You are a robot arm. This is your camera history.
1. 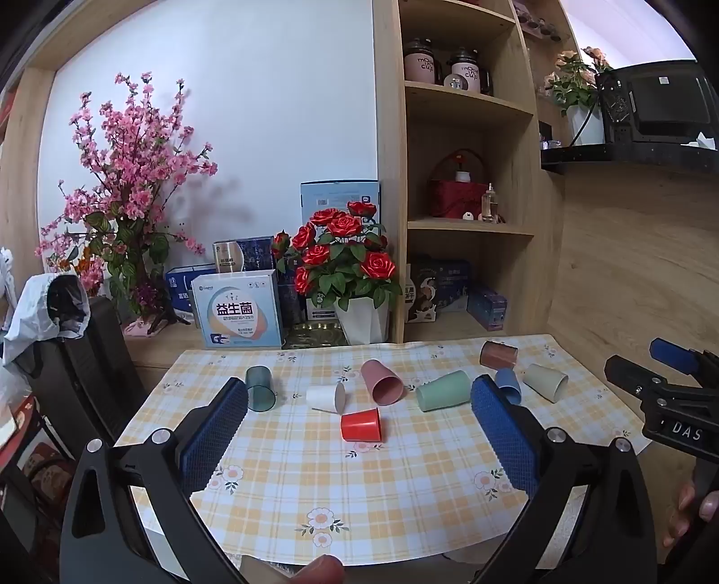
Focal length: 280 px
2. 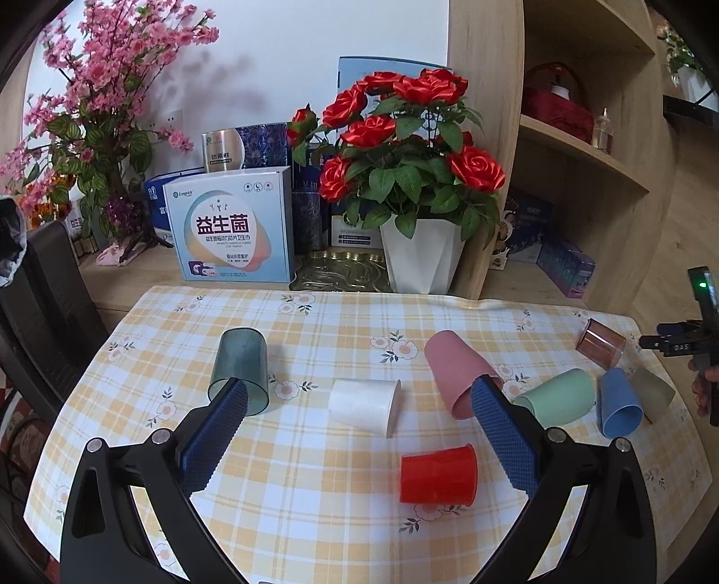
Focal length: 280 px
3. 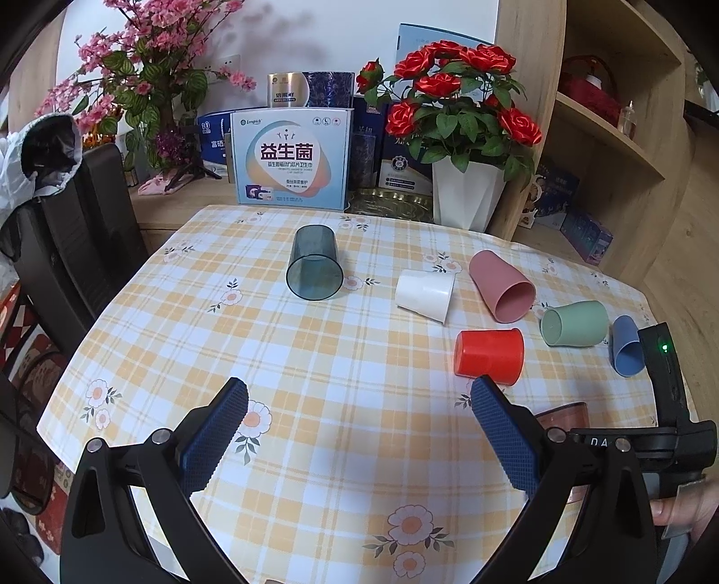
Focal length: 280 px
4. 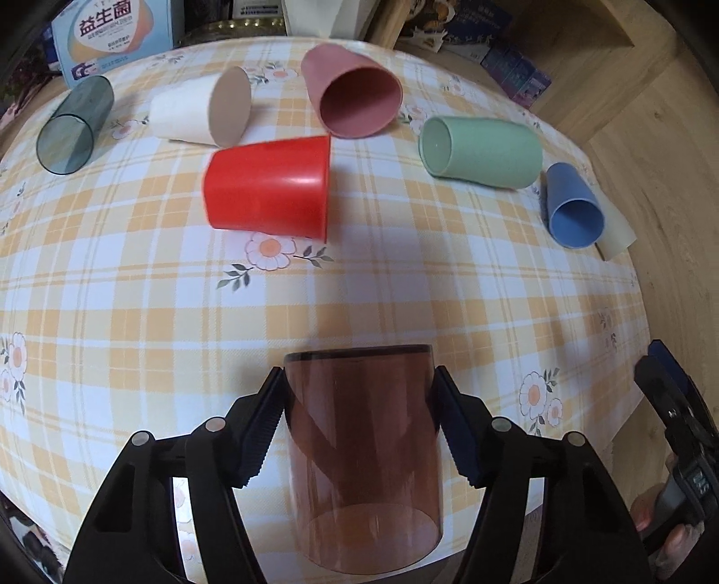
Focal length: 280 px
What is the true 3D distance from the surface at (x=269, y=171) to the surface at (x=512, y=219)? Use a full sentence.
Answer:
The distance of the surface at (x=269, y=171) from the surface at (x=512, y=219) is about 9.0 in.
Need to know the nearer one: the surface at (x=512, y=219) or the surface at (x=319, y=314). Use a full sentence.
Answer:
Comparing the surface at (x=512, y=219) and the surface at (x=319, y=314), the smaller distance from the camera belongs to the surface at (x=319, y=314).
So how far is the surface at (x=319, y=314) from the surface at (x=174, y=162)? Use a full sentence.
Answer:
The 3D distance between the surface at (x=319, y=314) and the surface at (x=174, y=162) comes to 6.5 in.
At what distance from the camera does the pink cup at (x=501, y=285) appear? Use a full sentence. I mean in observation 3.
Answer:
Measured from the camera, the pink cup at (x=501, y=285) is 12.6 in away.
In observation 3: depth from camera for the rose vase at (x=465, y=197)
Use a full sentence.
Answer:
Judging by eye, the rose vase at (x=465, y=197) is 18.7 in from the camera.
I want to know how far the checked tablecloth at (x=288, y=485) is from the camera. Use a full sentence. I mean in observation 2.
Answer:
The checked tablecloth at (x=288, y=485) is at a depth of 8.7 in.
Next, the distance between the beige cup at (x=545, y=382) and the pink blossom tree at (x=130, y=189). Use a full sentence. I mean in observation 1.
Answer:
As the crow flies, the beige cup at (x=545, y=382) to the pink blossom tree at (x=130, y=189) is 49.7 in.
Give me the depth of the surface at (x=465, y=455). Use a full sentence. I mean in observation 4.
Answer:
Measured from the camera, the surface at (x=465, y=455) is 2.8 in away.
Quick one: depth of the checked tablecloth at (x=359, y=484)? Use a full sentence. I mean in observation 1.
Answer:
The image puts the checked tablecloth at (x=359, y=484) at a depth of 14.3 in.
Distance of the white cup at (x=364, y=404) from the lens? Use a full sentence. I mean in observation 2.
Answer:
Relative to the camera, the white cup at (x=364, y=404) sits at a depth of 9.9 in.
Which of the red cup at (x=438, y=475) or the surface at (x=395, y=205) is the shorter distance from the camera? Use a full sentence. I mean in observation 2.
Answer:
Between the red cup at (x=438, y=475) and the surface at (x=395, y=205), the one that comes first in depth is the red cup at (x=438, y=475).
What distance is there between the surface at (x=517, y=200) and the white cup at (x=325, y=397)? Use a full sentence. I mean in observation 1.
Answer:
A straight line from the surface at (x=517, y=200) to the white cup at (x=325, y=397) would be 31.4 in long.
